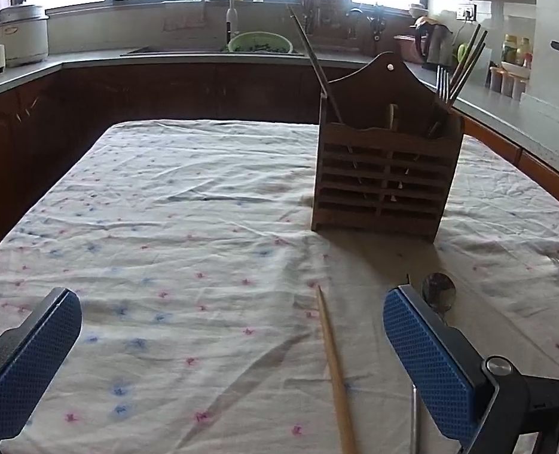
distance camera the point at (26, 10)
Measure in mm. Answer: 1187
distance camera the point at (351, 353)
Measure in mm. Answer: 253
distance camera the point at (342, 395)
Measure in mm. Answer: 221
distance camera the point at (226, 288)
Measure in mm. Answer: 304
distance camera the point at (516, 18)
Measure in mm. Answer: 1155
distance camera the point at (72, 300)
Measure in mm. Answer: 96
